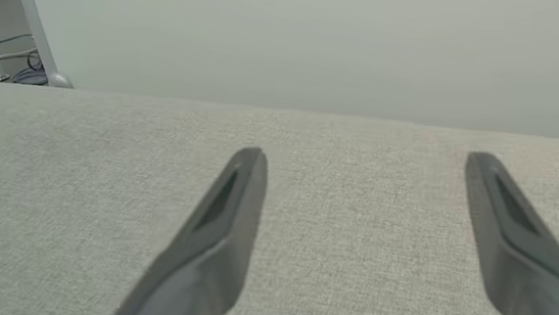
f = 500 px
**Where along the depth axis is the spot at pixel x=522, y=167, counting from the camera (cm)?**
approx. 36.7 centimetres

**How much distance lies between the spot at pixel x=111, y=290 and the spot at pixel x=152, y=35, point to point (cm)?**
approx. 55.0 centimetres

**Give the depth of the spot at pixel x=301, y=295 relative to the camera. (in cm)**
approx. 27.9 centimetres

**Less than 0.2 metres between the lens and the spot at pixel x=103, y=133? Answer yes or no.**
no

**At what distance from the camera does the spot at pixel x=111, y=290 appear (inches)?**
approx. 11.7 inches

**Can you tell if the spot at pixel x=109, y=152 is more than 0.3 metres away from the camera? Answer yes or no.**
yes

